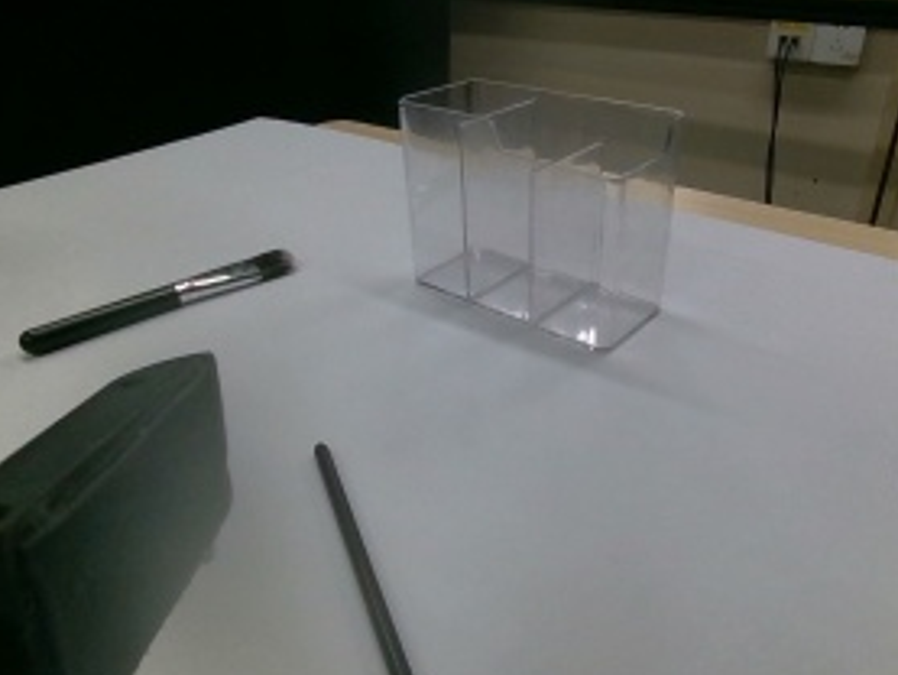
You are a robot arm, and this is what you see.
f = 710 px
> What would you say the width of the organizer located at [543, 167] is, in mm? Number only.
130
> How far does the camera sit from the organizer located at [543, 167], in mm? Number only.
303
